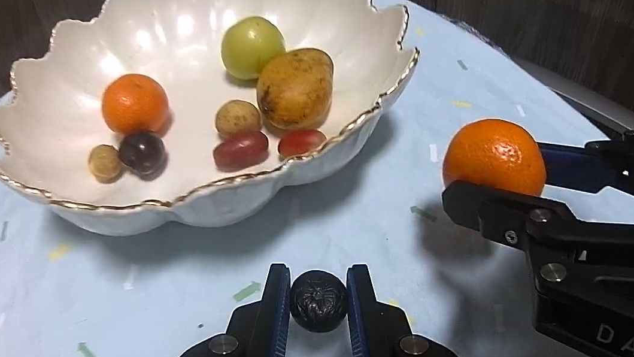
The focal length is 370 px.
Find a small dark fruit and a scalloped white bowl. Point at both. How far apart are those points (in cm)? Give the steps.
Small dark fruit: pixel (317, 300), depth ≈ 11.1 cm
Scalloped white bowl: pixel (164, 35), depth ≈ 29.4 cm
Difference across the image ≈ 21.9 cm
Depth difference = 29.4 - 11.1 = 18.3 cm
Distance = sqrt(difference across the image^2 + depth difference^2) = sqrt(21.9^2 + 18.3^2) = 28.5 cm
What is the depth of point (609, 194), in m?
0.195
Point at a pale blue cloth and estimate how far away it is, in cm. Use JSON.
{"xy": [14, 297], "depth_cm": 15.3}
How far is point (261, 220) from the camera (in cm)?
19.5
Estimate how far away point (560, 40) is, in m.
0.351
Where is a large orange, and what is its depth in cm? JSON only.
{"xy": [493, 151], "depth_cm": 12.8}
